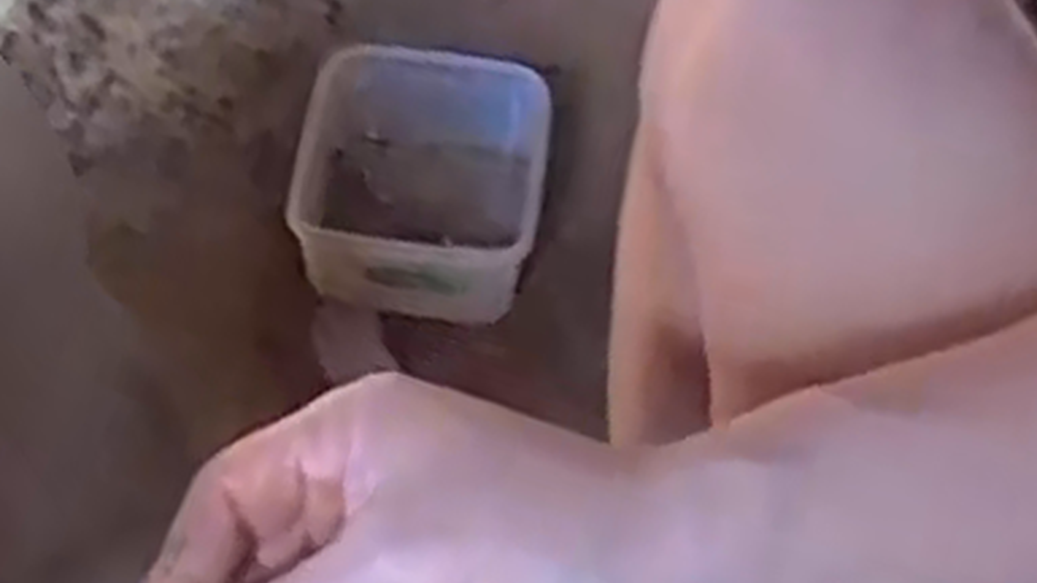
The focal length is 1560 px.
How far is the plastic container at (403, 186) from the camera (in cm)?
88.6
